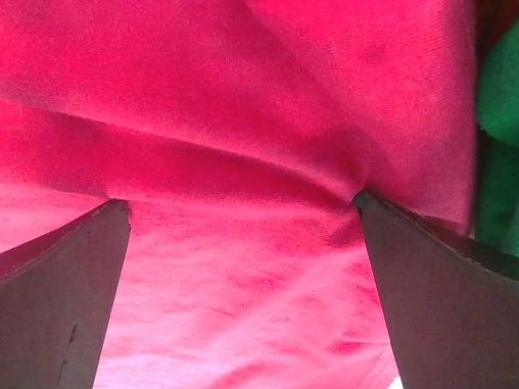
How far sideways must you move the gripper to be aligned with the red cloth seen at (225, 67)? [m]
left by 0.005 meters

remaining TCP advance to the red cloth? [m]
0.008 meters

